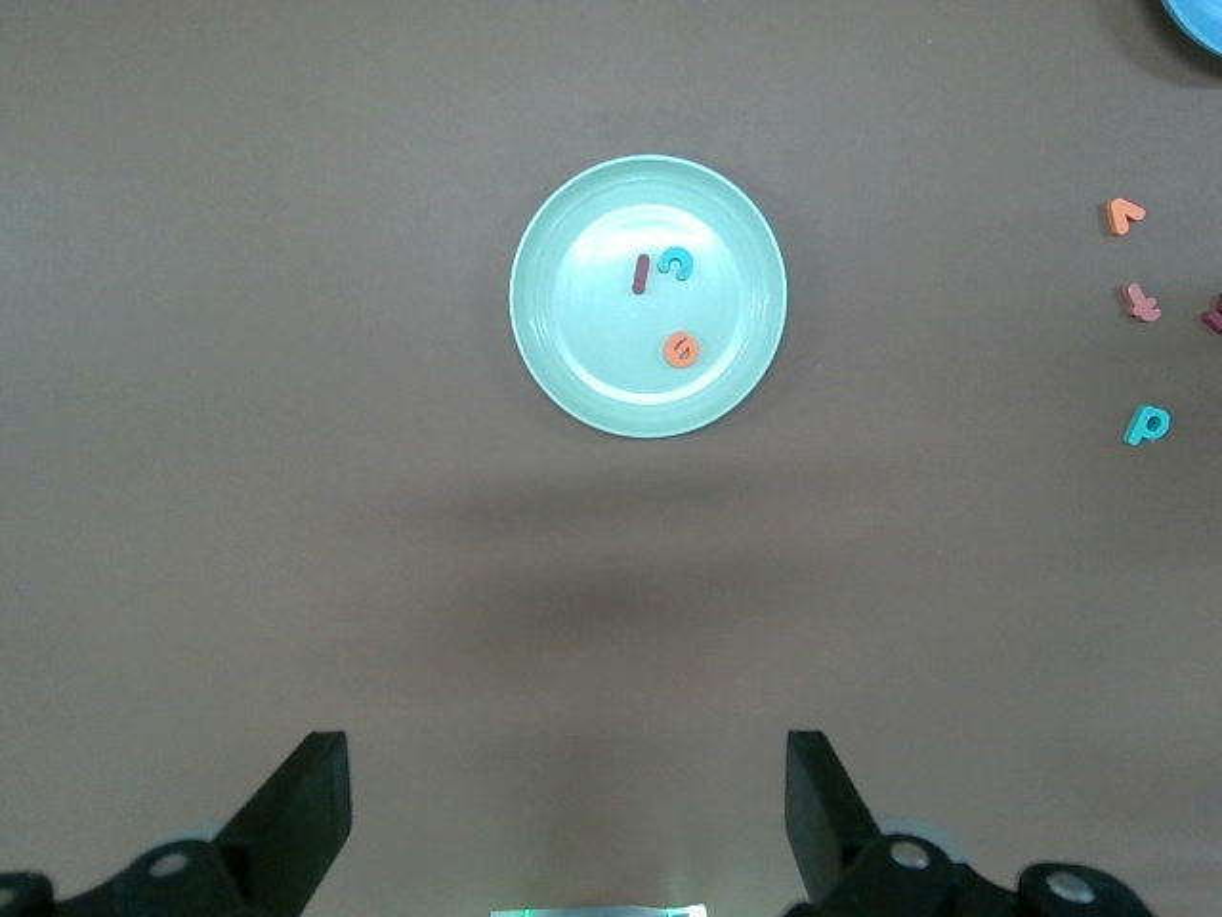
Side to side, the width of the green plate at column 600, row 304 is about 19.6 centimetres.
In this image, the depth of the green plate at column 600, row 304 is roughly 54.3 centimetres.
